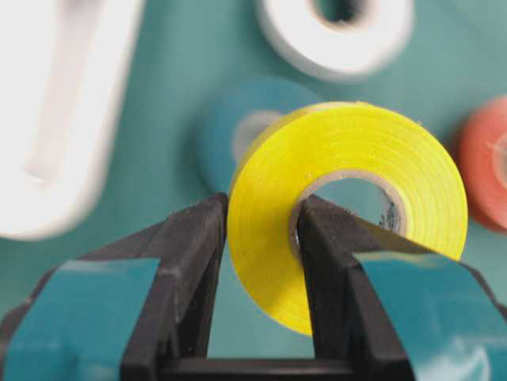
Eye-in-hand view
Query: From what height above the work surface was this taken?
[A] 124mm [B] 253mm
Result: B
